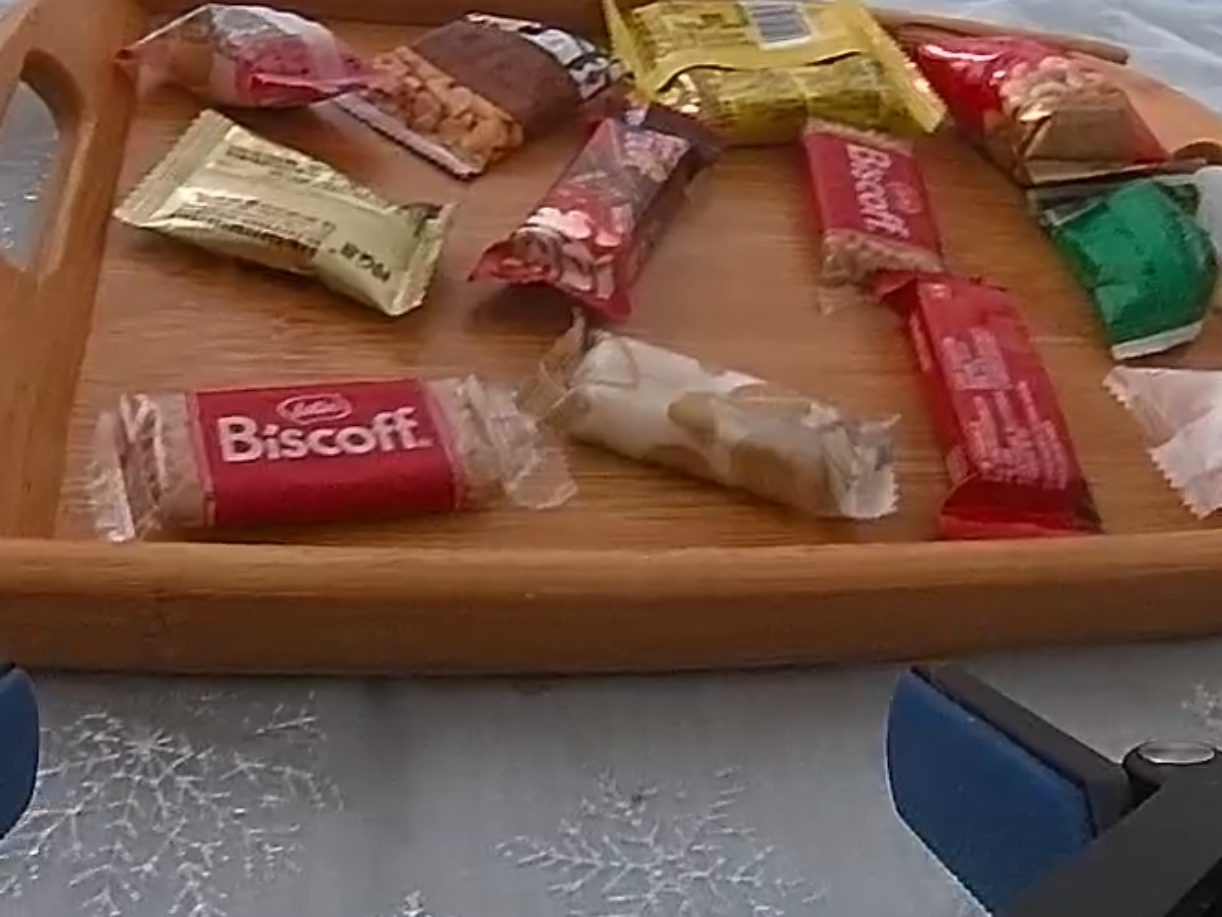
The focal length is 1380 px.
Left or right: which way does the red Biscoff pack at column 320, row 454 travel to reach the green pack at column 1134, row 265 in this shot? right
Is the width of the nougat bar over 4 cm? No.
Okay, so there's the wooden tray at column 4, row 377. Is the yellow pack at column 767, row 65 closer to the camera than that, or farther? farther
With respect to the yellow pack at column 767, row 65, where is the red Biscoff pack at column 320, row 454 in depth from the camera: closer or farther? closer
